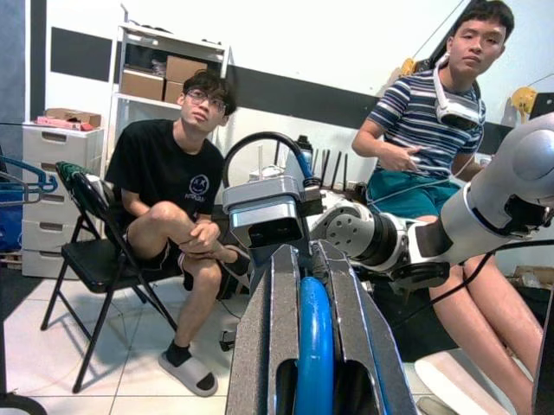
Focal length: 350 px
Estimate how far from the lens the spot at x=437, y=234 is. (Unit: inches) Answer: Along the camera's viewing axis, the spot at x=437, y=234 is 14.2 inches out.
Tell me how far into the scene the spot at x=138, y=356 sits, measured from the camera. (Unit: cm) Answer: From the viewpoint of this photo, the spot at x=138, y=356 is 136.3 centimetres away.
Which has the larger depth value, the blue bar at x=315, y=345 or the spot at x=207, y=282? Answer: Comparing the spot at x=207, y=282 and the blue bar at x=315, y=345, the more distant object is the spot at x=207, y=282.
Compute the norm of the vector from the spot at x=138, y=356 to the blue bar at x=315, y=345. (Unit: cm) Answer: Straight-line distance, the spot at x=138, y=356 to the blue bar at x=315, y=345: 151.1 centimetres.
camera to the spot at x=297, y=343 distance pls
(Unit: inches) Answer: The estimated depth of the spot at x=297, y=343 from the camera is 2.7 inches.
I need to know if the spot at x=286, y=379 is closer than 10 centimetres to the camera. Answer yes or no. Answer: yes
